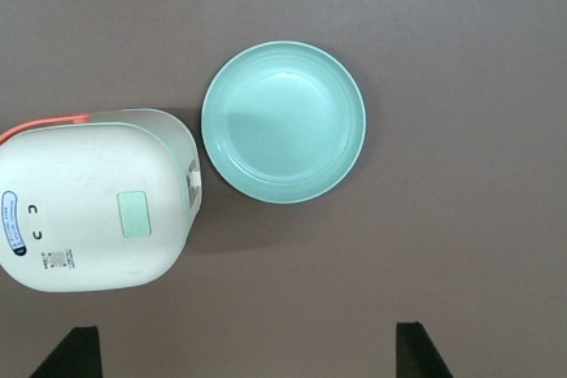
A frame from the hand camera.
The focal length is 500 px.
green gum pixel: no green gum in view
